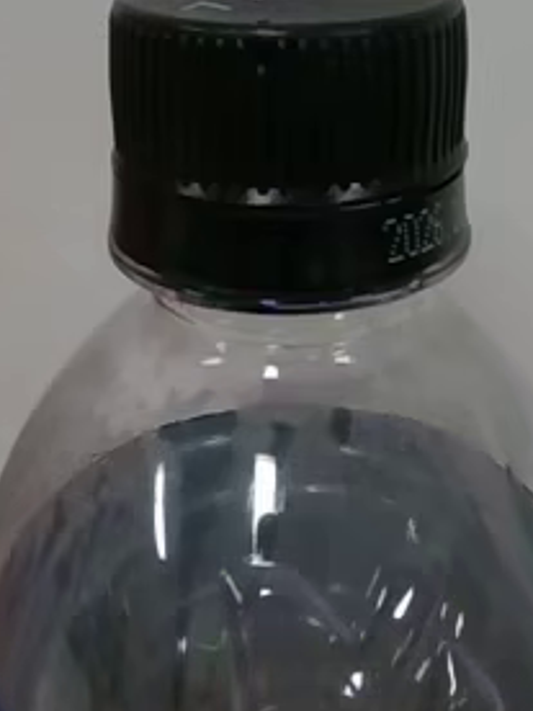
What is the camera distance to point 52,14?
186mm

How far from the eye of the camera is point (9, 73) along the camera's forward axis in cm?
19.5

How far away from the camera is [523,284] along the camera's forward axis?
0.213 m

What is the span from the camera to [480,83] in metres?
0.186
